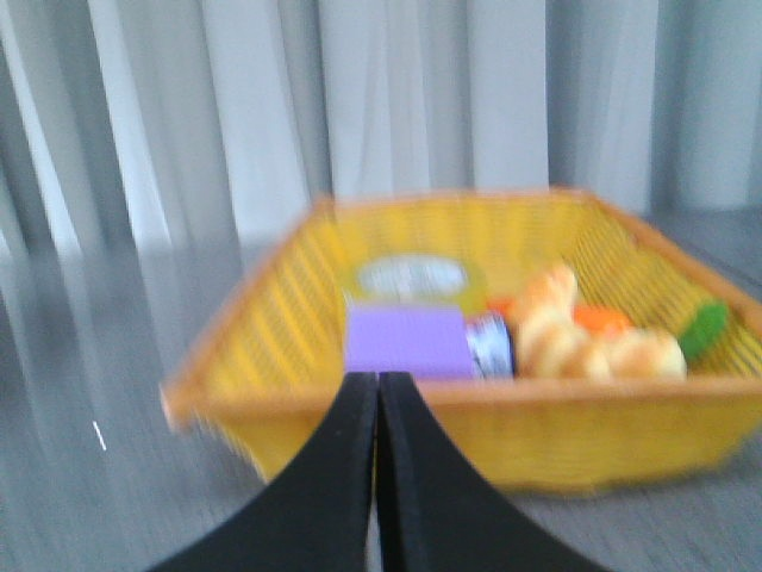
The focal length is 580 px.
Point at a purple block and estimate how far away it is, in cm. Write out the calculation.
Position in the image: (417, 340)
Endpoints: (347, 341), (467, 343)
Size in the image = √((467 - 347)² + (343 - 341)²) = 120 px
True size ≈ 5.8 cm
Distance from the camera = focal length · true size / size in the image = 580 · 5.8 / 120 = 28.0 cm
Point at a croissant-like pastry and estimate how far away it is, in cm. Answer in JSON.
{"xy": [554, 348], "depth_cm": 30.5}
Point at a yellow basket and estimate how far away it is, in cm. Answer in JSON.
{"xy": [260, 378], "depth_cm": 31.5}
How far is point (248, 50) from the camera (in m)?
0.656
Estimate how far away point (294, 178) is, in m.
0.708
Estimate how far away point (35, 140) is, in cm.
68.5
